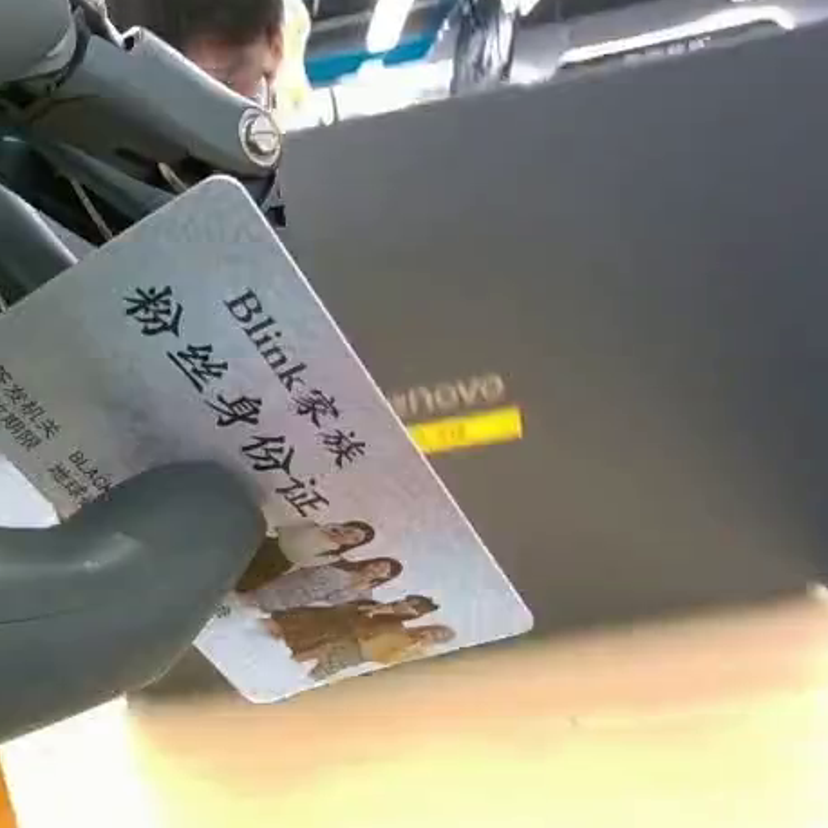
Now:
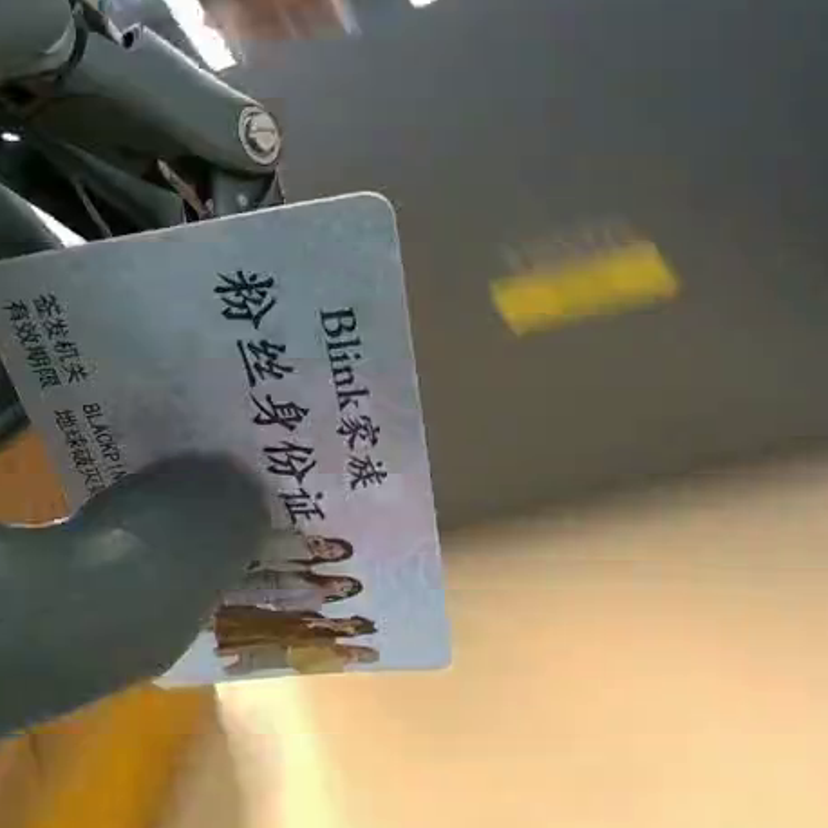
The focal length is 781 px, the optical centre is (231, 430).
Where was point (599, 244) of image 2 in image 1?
[457, 381]
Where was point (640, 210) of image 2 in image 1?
[498, 351]
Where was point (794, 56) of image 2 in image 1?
[643, 218]
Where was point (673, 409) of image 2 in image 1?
[527, 545]
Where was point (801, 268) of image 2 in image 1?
[649, 419]
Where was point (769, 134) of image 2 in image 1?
[619, 289]
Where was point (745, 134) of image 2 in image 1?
[597, 287]
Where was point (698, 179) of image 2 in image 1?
[553, 326]
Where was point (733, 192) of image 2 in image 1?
[585, 341]
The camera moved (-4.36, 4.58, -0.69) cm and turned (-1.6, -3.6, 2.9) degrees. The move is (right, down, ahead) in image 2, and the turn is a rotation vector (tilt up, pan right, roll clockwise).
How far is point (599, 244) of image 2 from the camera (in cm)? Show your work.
Same point in image 1: (457, 381)
Lens distortion: small
Without the rotation = (457, 381) rotated by (1.6, 3.6, -2.9) degrees = (508, 345)
Parallax in y = 345 - 244 = 101 px
Pixels from centre = 345 - 430 = -85 px
Depth = (focal length · move down - pixels from centre · move ahead) / parallax = (781 · 4.58 - (-85) · (-0.69)) / 101 = (3576.98 - 58.65) / 101 = 3518.33 / 101 = 34.8 cm
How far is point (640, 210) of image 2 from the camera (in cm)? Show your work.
Same point in image 1: (498, 351)
Lens distortion: small
Without the rotation = (498, 351) rotated by (1.6, 3.6, -2.9) degrees = (550, 312)
Parallax in y = 312 - 210 = 102 px
Pixels from centre = 312 - 430 = -118 px
Depth = (focal length · move down - pixels from centre · move ahead) / parallax = (781 · 4.58 - (-118) · (-0.69)) / 102 = (3576.98 - 81.42) / 102 = 3495.56 / 102 = 34.3 cm
